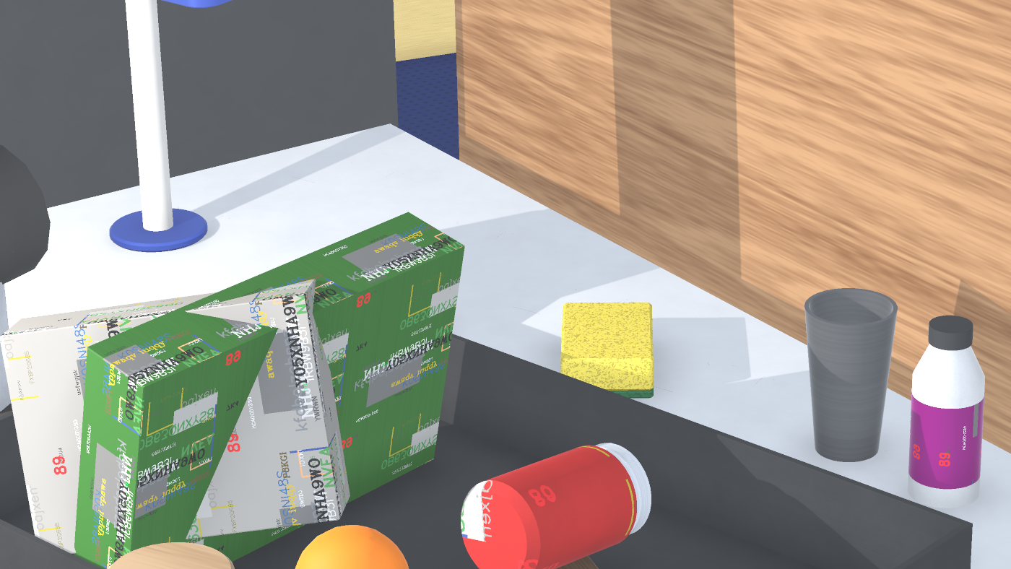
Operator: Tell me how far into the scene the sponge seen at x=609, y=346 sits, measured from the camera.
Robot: 2.14 m
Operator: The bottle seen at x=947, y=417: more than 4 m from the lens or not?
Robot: No
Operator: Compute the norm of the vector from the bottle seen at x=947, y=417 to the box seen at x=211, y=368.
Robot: 0.51 m
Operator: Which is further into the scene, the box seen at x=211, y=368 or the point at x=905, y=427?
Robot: The point at x=905, y=427
